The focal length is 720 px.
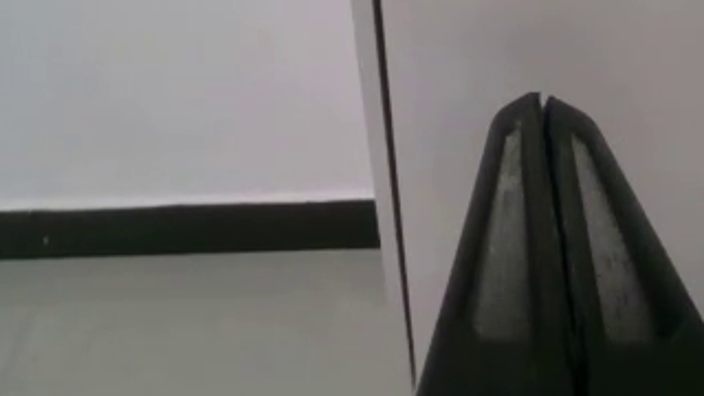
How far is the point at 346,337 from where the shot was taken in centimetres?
78.8

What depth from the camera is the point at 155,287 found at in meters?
0.866

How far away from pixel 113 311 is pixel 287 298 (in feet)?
0.614

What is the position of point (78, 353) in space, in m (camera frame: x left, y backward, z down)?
(0.278, -0.827, 0.160)

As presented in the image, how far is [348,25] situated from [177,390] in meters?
0.404

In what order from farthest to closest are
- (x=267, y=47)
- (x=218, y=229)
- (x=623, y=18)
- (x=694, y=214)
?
(x=218, y=229)
(x=267, y=47)
(x=694, y=214)
(x=623, y=18)

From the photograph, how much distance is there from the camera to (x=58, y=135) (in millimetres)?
798

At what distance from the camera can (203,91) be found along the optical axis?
2.429ft

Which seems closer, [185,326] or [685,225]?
[685,225]

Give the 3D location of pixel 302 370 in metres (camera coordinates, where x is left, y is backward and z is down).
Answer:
(0.046, -0.772, 0.175)

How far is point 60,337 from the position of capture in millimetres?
843

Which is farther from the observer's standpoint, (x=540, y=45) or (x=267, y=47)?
(x=267, y=47)

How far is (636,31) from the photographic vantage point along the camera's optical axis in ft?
1.036

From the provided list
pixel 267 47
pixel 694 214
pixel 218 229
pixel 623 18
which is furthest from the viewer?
pixel 218 229

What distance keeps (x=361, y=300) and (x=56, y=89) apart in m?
0.372

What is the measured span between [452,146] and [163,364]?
1.743 feet

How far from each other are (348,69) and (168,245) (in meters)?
0.321

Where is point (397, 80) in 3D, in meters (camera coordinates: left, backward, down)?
(-0.022, -0.340, -0.056)

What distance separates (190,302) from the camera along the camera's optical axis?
0.846 metres

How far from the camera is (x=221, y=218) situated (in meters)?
0.848

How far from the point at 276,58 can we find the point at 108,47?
0.152 m

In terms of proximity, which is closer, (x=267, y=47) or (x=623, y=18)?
(x=623, y=18)

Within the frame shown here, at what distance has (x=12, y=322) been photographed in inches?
34.04
